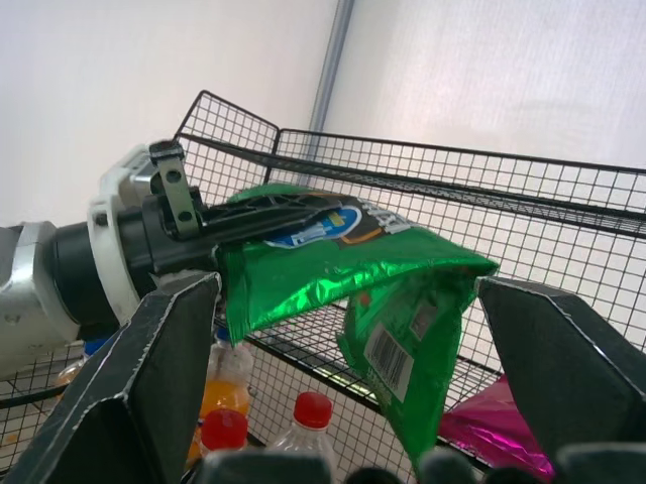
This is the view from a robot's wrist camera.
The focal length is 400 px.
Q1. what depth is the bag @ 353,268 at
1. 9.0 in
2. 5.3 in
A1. 2

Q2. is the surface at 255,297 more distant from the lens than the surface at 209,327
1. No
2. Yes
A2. 2

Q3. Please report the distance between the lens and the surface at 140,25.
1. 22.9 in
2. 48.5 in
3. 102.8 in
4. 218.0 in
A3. 1

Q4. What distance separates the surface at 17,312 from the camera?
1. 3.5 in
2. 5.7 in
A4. 2

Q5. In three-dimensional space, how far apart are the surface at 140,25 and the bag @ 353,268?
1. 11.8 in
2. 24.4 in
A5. 2

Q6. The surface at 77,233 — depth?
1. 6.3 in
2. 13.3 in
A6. 1

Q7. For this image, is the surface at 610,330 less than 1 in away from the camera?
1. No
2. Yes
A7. 1

